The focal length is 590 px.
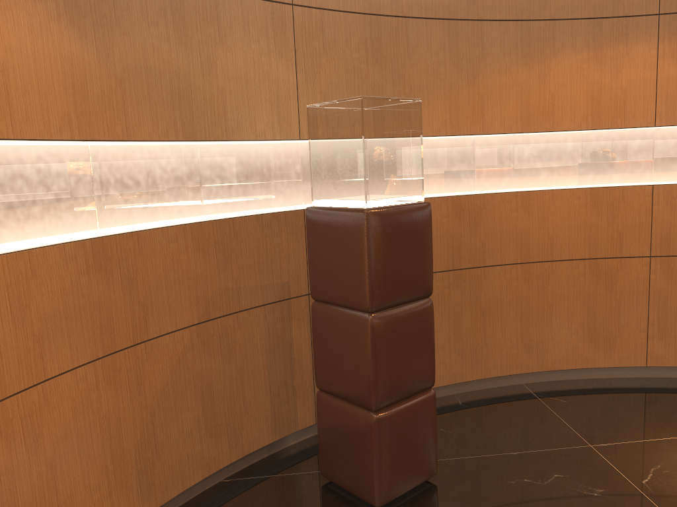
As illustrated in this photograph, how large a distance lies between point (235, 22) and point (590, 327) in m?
3.23

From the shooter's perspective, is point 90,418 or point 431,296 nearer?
point 90,418

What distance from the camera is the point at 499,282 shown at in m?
4.19

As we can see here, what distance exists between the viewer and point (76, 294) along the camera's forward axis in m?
2.39

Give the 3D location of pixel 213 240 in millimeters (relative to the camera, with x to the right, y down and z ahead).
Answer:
(-645, -67, 3036)

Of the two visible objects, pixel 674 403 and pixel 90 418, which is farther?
pixel 674 403

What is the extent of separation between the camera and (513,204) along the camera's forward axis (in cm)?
412

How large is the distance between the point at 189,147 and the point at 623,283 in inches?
127

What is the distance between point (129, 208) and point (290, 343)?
131cm

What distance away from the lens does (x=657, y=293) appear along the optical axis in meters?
4.26

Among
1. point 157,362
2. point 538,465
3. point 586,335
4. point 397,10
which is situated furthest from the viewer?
point 586,335

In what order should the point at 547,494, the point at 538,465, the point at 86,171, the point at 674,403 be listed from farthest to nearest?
the point at 674,403 → the point at 538,465 → the point at 547,494 → the point at 86,171

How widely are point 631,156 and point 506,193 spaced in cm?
92

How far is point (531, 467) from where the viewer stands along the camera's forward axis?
3238mm

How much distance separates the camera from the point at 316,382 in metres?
3.10

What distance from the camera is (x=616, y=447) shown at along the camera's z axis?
11.2 ft

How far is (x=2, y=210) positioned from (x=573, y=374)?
155 inches

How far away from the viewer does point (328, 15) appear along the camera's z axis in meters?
3.43

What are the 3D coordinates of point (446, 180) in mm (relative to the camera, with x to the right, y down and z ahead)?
(732, -495, 3969)

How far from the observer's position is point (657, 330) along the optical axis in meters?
4.30

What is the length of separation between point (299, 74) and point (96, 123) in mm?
1283

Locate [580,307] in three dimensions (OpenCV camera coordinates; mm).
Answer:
(1774, 400, 4304)

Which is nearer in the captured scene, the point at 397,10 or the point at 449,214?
the point at 397,10
